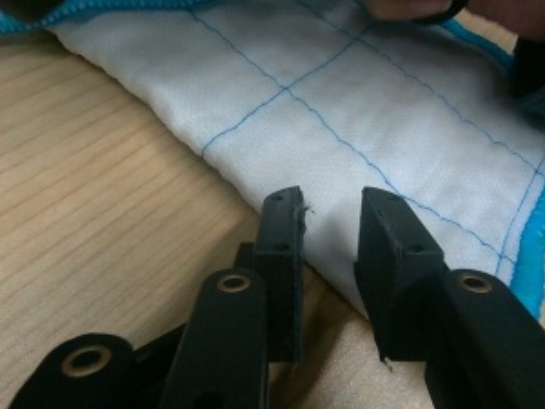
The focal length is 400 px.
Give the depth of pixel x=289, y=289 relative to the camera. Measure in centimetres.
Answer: 7.2 centimetres
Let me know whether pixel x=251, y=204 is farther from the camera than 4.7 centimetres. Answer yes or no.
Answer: yes
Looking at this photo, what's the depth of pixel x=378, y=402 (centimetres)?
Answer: 9.5 centimetres
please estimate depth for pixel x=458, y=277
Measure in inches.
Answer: 2.7 inches
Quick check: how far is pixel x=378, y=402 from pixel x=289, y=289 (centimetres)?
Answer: 4.6 centimetres
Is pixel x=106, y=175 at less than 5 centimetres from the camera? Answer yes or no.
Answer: no
